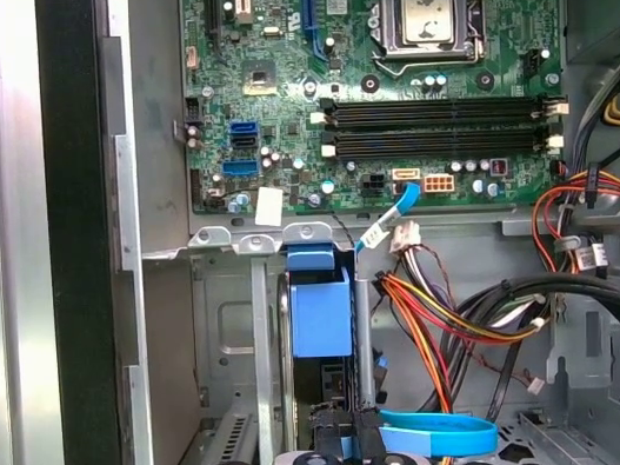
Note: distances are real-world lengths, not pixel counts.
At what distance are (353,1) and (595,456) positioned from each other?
1.054ft

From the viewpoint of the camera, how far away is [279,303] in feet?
0.571

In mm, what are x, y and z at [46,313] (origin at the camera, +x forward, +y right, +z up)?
(330, -188, -58)

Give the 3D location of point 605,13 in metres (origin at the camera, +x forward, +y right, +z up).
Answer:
(0.278, 0.177, 0.131)

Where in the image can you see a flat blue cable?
[440, 436]

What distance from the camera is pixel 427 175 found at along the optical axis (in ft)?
0.997

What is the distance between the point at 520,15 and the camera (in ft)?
1.016

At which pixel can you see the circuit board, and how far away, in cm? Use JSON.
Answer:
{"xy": [364, 92], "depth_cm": 31.0}

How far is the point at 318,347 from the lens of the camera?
16.8cm

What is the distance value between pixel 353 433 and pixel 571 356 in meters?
0.183

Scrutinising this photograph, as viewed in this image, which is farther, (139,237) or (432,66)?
(432,66)

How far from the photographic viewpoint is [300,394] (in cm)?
17.3

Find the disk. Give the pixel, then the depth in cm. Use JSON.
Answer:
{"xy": [322, 316], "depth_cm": 16.8}

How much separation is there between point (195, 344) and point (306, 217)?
0.386 ft

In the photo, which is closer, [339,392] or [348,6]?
[339,392]

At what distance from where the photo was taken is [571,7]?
0.315 m

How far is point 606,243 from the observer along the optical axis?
0.868 ft

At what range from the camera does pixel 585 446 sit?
0.917 feet

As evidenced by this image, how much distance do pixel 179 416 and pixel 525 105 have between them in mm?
289

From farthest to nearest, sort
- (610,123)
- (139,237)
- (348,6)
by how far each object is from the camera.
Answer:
(348,6), (610,123), (139,237)
